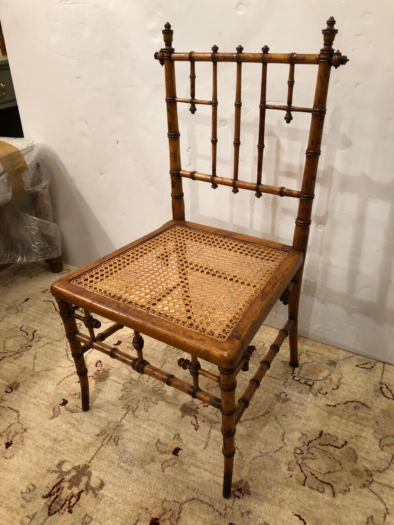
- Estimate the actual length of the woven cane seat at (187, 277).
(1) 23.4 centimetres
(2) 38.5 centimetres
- 2
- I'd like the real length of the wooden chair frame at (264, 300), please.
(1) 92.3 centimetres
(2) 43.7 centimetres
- 1
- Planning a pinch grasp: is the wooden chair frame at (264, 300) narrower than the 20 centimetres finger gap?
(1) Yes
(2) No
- 2
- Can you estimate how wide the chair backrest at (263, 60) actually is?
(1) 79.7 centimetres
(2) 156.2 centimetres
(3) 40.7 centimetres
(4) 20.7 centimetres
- 3
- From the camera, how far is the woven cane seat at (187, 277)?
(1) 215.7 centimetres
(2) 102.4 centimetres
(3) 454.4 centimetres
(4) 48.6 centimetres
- 2
